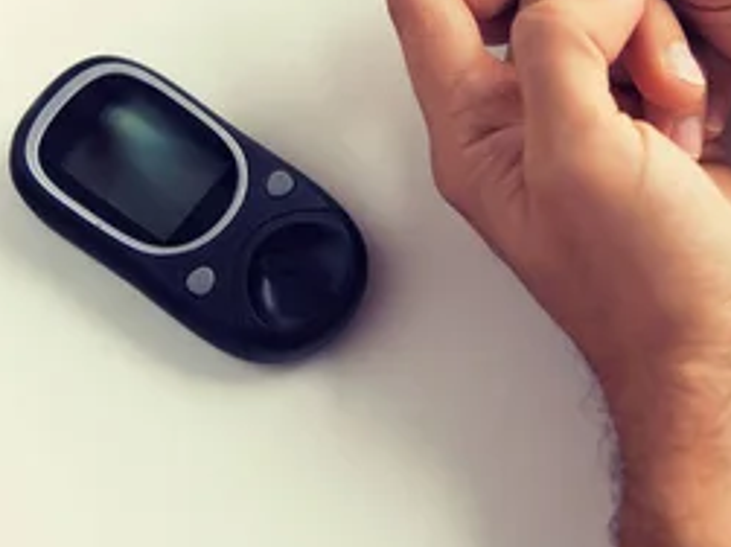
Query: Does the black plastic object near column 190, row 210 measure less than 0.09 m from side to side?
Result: Yes
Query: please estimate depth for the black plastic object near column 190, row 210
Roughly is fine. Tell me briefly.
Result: Measured from the camera, the black plastic object near column 190, row 210 is 0.63 m away.
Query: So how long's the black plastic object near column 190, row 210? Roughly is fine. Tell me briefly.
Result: End to end, the black plastic object near column 190, row 210 spans about 0.10 m.
